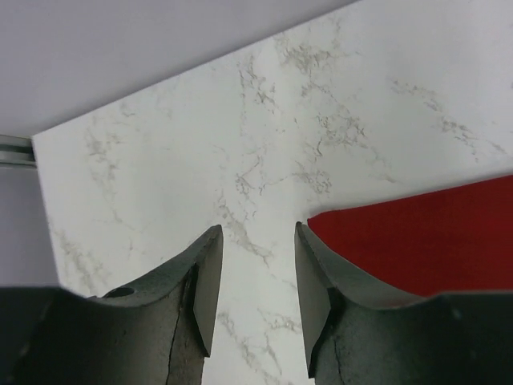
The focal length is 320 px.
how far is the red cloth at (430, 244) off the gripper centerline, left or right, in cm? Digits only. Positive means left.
-12.4

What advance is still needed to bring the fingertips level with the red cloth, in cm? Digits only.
3.5

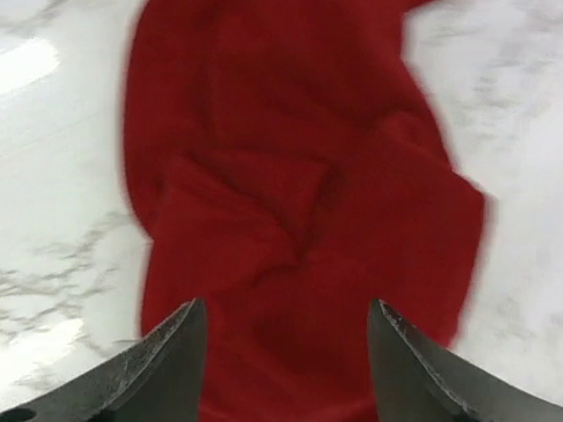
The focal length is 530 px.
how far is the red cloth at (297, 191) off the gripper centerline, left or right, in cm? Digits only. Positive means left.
-0.6

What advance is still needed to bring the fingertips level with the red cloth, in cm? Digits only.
15.3

